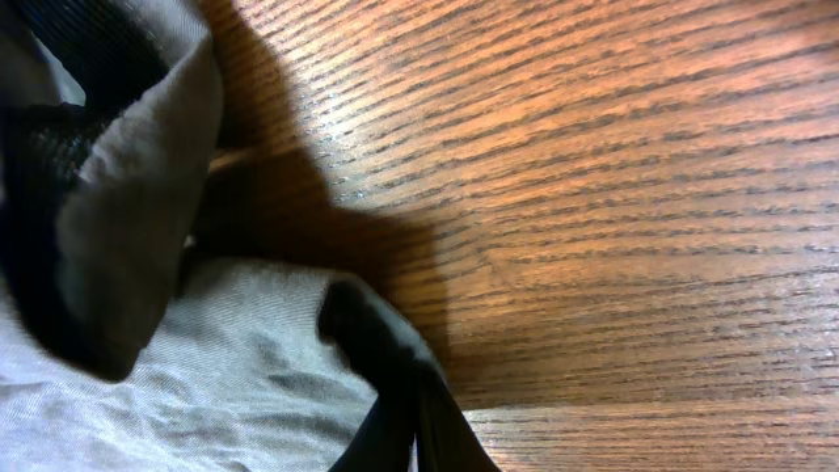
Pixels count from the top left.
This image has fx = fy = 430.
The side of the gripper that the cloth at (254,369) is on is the left.
